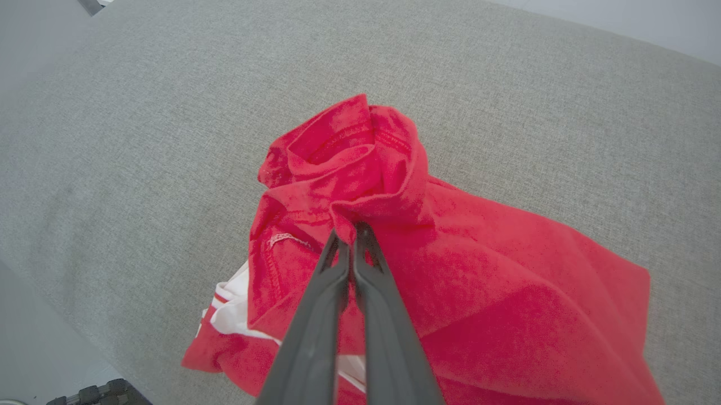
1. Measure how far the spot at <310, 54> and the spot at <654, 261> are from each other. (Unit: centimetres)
30
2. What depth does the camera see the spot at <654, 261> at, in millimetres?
159
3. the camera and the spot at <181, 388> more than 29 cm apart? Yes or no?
no
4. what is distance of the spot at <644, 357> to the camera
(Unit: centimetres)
14
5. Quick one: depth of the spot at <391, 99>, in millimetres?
225
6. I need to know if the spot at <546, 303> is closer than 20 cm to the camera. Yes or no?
yes
